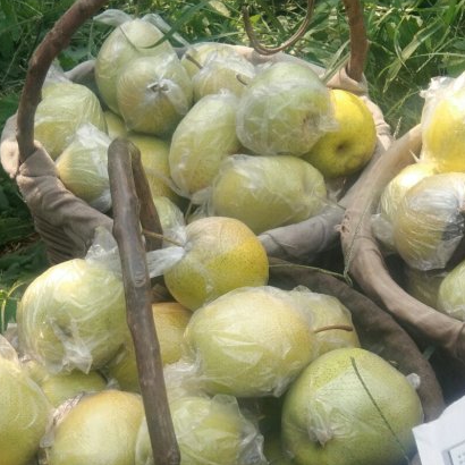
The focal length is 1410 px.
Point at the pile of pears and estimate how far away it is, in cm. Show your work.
Location: (205, 129)
Opposite edges: (39, 103), (373, 152)
Apparent size = √((373 - 39)² + (152 - 103)²) = 338 px
Real size ≈ 30.2 cm
Depth = focal length × real size / apparent size = 1410 × 30.2 / 338 = 126.0 cm
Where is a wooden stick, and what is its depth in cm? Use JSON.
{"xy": [151, 366], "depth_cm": 90.4}
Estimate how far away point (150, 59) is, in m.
1.321
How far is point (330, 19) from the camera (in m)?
1.585
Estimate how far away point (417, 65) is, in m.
1.496
